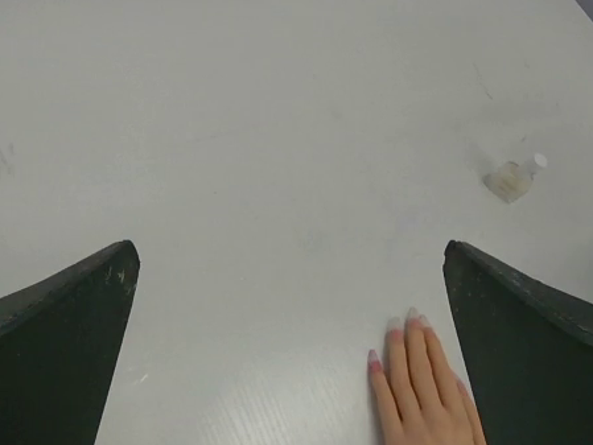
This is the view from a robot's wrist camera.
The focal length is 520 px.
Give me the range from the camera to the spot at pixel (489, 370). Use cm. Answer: About 11.8cm.
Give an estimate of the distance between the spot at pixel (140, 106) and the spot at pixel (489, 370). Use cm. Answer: About 43.4cm apart.
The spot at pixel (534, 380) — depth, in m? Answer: Close to 0.097m.
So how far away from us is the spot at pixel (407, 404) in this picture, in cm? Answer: Close to 41.2cm.
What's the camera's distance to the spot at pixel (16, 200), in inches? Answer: 16.2in, roughly.
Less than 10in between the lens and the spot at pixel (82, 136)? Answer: no
